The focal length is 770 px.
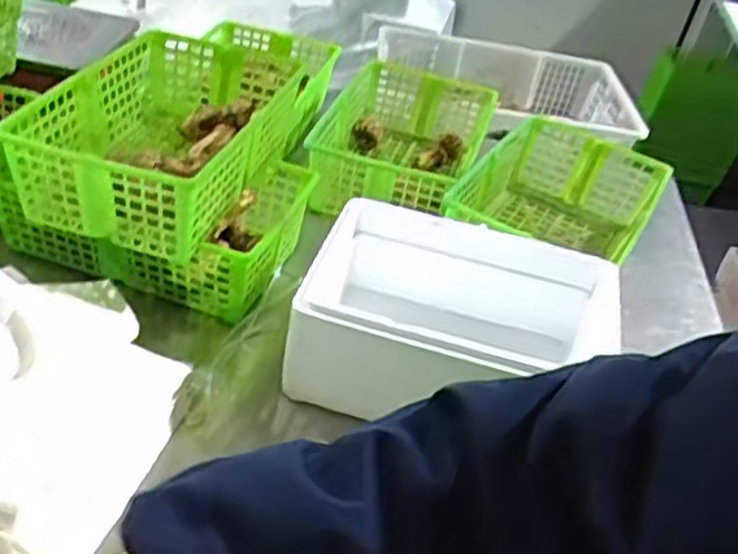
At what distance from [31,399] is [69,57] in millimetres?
640

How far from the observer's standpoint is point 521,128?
116.4cm

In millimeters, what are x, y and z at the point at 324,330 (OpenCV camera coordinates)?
(-40, 48, 681)

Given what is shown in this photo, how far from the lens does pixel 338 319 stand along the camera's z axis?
2.233 ft

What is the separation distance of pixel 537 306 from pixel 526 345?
5.1cm

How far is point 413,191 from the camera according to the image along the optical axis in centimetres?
93.1

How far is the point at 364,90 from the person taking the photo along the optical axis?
1.156 meters

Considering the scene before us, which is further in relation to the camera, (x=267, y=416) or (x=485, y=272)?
(x=485, y=272)

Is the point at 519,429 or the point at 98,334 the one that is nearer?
the point at 519,429

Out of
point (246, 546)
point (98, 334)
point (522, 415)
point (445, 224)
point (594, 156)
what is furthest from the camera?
point (594, 156)

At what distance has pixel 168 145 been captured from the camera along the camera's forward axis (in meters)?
0.893

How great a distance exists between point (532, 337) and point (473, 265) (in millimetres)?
106

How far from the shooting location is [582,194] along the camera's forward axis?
42.45 inches

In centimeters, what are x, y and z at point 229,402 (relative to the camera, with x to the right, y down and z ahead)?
(-13.5, 12.1, 73.1)

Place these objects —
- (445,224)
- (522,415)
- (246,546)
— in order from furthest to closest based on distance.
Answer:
(445,224), (522,415), (246,546)

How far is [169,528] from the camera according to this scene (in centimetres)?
31.8

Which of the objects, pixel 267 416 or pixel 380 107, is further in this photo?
pixel 380 107

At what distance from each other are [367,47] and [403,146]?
0.591 metres

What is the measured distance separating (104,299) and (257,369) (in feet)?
0.547

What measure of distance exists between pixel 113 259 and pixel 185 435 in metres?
0.219

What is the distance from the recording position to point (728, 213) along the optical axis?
2.240 m

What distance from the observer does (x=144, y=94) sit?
3.014 feet

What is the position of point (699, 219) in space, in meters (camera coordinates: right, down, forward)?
(0.903, -0.154, 2.240)
